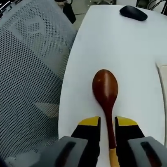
Between the spoon @ [106, 93] and the black mouse @ [133, 12], the lens is nearest to the spoon.
Of pixel [126, 115] and pixel [83, 76], the camera is closer to pixel [126, 115].
Judging by eye, pixel [89, 87] is 14.7 centimetres from the camera.
As for pixel [45, 112] and pixel [108, 137], the farther away is pixel [45, 112].
